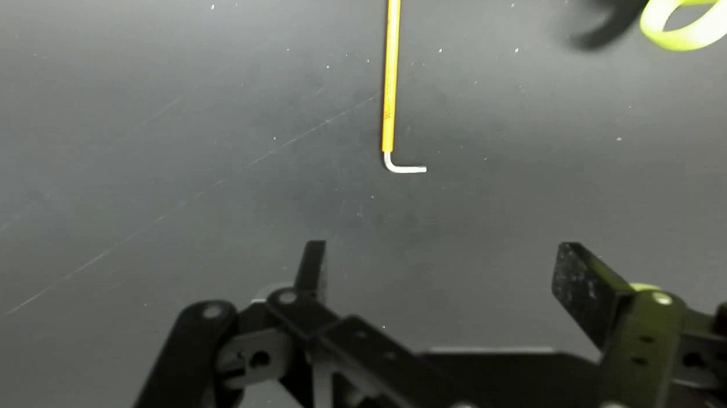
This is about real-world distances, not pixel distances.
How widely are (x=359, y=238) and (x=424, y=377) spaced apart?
0.904 ft

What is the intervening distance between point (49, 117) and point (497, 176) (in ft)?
1.107

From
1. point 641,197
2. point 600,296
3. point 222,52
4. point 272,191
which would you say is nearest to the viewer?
point 600,296

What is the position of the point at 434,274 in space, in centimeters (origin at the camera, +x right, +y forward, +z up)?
(6.2, 36.9, -6.2)

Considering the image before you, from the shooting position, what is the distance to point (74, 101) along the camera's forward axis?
30.2cm

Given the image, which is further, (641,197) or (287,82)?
(641,197)

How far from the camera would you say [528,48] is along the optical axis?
31.0 centimetres

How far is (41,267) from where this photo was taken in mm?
343

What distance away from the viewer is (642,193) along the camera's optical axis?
35.7cm

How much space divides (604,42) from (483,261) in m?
0.193

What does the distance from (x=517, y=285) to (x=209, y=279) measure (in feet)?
0.882

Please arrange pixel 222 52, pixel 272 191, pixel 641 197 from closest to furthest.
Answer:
pixel 222 52
pixel 272 191
pixel 641 197

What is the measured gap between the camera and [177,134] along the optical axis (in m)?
0.314

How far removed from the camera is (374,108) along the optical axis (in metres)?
0.317

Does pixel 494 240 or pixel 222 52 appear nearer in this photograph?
pixel 222 52

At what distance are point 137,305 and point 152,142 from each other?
145 mm

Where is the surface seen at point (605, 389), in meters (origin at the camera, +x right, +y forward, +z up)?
(0.042, 0.074, -0.033)

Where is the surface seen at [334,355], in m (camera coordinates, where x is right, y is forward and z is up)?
(-0.006, 0.088, -0.032)

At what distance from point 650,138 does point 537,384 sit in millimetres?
333

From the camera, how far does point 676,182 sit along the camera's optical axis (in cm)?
35.6

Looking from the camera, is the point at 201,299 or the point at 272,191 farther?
the point at 201,299

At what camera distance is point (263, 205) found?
0.337 meters

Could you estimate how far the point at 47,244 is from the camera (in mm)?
337
